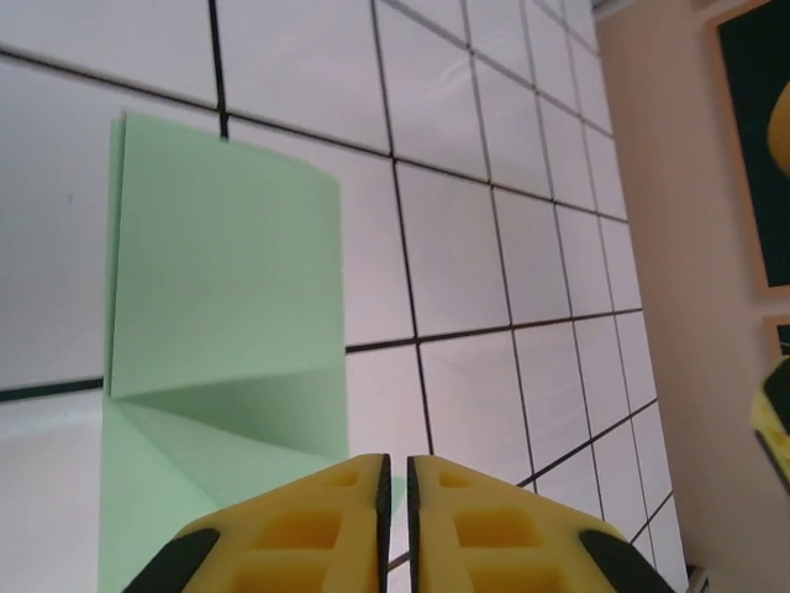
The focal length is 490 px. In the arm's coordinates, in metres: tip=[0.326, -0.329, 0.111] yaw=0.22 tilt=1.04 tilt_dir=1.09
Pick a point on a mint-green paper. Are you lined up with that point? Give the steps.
Mint-green paper: at (226, 371)
Where the gripper would land if it went straight down: (170, 455)
Gap right in the image ≈ 0.017 m
Gap up in the image ≈ 0.029 m
Image right, in the arm's axes = (cos(yaw), sin(yaw)) = (cos(0.22), sin(0.22)) = (0.976, 0.218)
Image up, in the arm's axes = (-sin(yaw), cos(yaw)) = (-0.218, 0.976)
Move = gap right × image right + gap up × image up = 0.017 × (0.976, 0.218) + 0.029 × (-0.218, 0.976) = (0.010, 0.032) m
Target = tip + move = (0.326, -0.329) + (0.010, 0.032) = (0.336, -0.297) m
Length of the move = √(0.010² + 0.032²) = 0.034 m
Lined up (within 0.02 m)? 0.034 ≥ 0.02, so no
